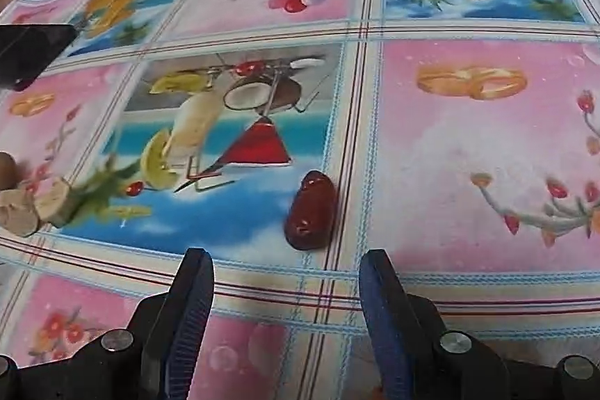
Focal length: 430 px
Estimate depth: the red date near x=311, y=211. roughly 14.7 centimetres
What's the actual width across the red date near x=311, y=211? roughly 1.7 centimetres
